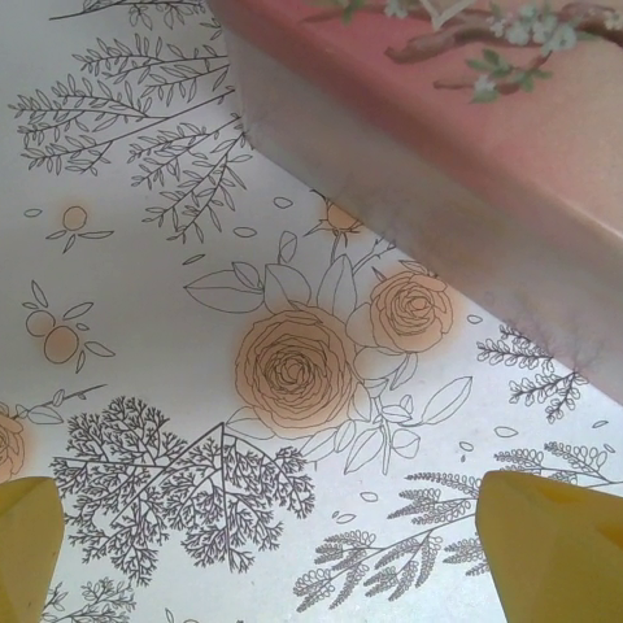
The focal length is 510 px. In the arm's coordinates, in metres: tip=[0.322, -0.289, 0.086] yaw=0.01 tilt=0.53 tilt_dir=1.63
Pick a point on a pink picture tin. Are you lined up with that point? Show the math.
Pink picture tin: pixel (493, 135)
Spot straight below the gripper: (274, 435)
Error right in the image ≈ 0.037 m
Error up in the image ≈ 0.061 m
Image right, in the arm's axes = (cos(yaw), sin(yaw)) = (cos(0.01), sin(0.01)) = (1.000, 0.010)
Image up, in the arm's axes = (-sin(yaw), cos(yaw)) = (-0.010, 1.000)
Move = error right × image right + error up × image up = 0.037 × (1.000, 0.010) + 0.061 × (-0.010, 1.000) = (0.036, 0.061) m
Goal = tip + move = (0.322, -0.289) + (0.036, 0.061) = (0.358, -0.228) m
Length of the move = √(0.036² + 0.061²) = 0.071 m
Lined up (within 0.02 m)? 0.071 ≥ 0.02, so no
